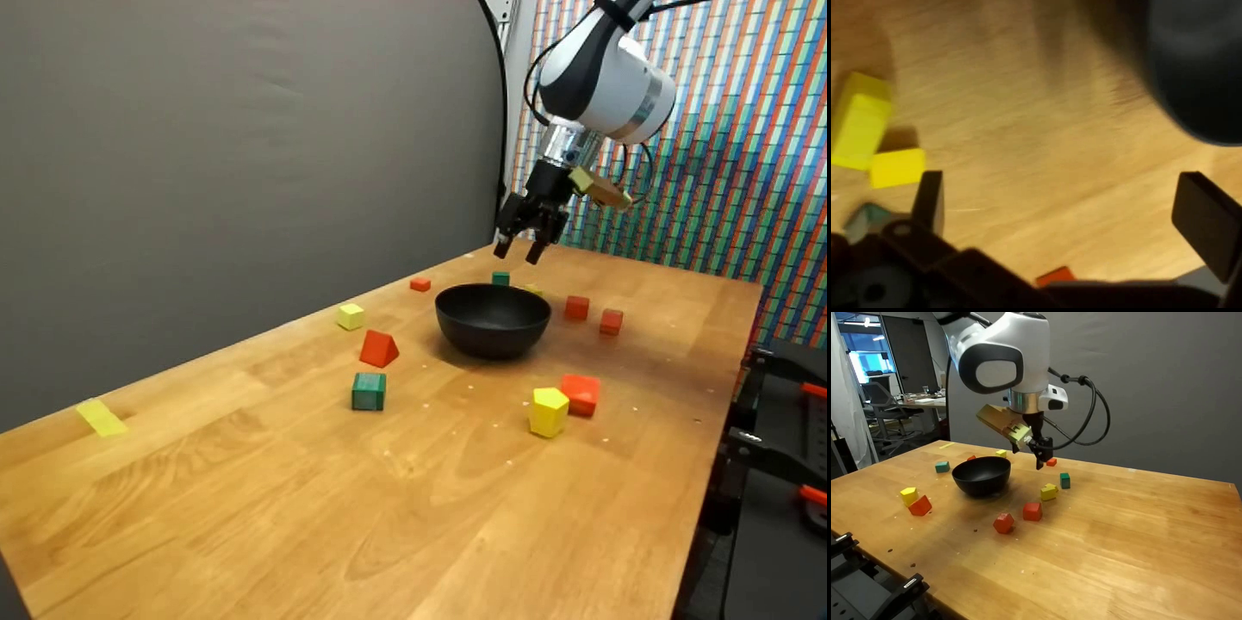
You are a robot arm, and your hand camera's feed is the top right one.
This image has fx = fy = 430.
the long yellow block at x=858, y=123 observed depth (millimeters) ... 198
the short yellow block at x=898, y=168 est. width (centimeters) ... 2.9
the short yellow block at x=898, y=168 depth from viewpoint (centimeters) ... 22.3
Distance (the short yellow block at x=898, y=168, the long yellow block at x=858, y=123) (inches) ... 1.4
